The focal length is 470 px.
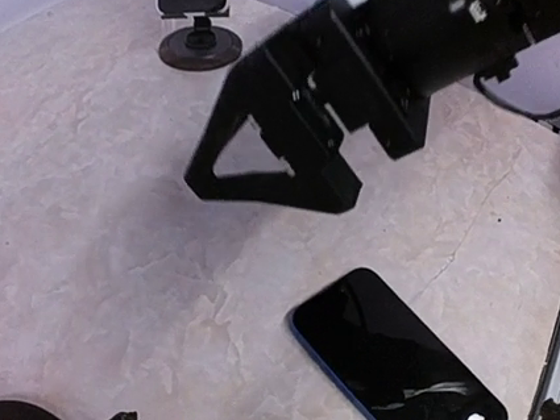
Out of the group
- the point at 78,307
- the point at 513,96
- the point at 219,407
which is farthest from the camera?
the point at 513,96

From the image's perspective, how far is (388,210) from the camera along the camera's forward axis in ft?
1.20

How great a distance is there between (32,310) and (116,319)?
0.06 metres

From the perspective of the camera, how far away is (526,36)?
0.15 m

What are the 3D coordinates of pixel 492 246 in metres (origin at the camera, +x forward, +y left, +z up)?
(0.346, -0.169, -0.030)

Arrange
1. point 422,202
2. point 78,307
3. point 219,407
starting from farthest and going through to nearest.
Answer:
point 422,202 > point 78,307 > point 219,407

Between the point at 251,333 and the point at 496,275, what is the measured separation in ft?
0.62

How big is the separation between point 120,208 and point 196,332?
0.396 feet

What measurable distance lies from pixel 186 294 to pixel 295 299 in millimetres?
73

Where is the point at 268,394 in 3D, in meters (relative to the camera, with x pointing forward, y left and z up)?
(0.264, 0.009, -0.110)

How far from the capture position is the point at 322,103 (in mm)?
167

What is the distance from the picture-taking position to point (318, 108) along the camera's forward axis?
0.16 m

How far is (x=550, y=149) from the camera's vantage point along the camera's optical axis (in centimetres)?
43.7

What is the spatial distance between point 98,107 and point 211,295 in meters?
0.23

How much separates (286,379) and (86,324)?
0.14 meters

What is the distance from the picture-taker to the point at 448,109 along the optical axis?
46.2cm

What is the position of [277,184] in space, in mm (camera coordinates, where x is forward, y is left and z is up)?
(182, 1, 10)

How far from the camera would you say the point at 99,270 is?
12.23 inches

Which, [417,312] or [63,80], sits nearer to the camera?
[417,312]

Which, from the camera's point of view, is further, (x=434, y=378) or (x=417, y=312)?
(x=417, y=312)

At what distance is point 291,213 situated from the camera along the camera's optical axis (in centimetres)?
35.6

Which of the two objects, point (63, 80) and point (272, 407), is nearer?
point (272, 407)

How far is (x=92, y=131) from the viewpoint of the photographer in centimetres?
40.2
